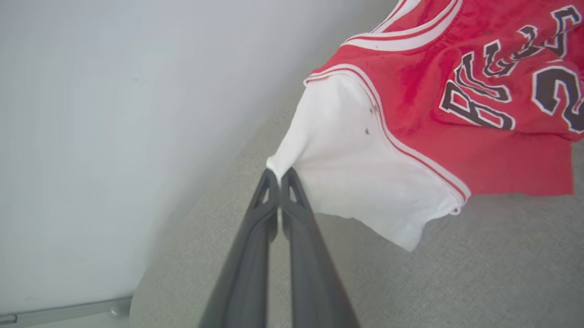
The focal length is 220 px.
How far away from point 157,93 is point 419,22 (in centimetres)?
41.4

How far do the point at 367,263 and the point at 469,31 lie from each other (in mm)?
280

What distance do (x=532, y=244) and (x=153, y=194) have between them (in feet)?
2.057

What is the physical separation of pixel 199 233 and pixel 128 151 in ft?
0.691

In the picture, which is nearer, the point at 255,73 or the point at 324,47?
the point at 255,73

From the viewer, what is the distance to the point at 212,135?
1.690 ft

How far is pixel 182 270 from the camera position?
369mm

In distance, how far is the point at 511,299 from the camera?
0.199 metres

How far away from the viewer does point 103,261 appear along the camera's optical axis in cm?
50.7

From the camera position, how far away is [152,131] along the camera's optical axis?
427 mm

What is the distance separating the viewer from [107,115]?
0.366 m

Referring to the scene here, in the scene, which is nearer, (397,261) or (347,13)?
(397,261)

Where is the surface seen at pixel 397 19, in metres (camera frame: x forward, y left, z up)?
(0.236, -0.116, 0.150)

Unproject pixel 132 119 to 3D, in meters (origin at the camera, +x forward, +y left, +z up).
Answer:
(0.394, 0.284, 0.068)

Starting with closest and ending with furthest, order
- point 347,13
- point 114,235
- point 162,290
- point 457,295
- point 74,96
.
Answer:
point 457,295 → point 74,96 → point 162,290 → point 114,235 → point 347,13

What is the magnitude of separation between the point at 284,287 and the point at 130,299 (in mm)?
646

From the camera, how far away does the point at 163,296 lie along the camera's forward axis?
365mm

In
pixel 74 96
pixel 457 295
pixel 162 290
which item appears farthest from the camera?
pixel 162 290

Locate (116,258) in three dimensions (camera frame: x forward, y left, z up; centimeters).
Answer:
(52.5, 42.5, -24.9)

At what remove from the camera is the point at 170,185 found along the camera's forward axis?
0.516 metres

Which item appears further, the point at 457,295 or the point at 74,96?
the point at 74,96

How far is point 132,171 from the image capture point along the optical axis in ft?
1.444

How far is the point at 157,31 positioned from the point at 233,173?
0.874ft
